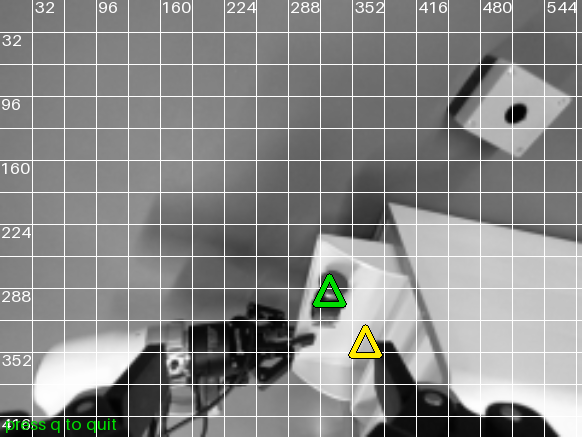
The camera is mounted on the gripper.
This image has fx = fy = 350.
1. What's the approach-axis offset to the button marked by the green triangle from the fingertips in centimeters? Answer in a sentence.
The approach-axis offset between the TCP and the button marked by the green triangle is 27.1 cm.
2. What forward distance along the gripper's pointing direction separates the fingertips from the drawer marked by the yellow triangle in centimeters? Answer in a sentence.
Along where the gripper points, the separation between its tips and the drawer marked by the yellow triangle is 35.4 cm.
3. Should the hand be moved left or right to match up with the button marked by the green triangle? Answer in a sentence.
Relative to my fingers, the button marked by the green triangle is on my right.
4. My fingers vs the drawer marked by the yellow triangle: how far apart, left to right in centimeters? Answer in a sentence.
The left/right displacement of the drawer marked by the yellow triangle relative to the tool tip is 12.4 cm to the right.
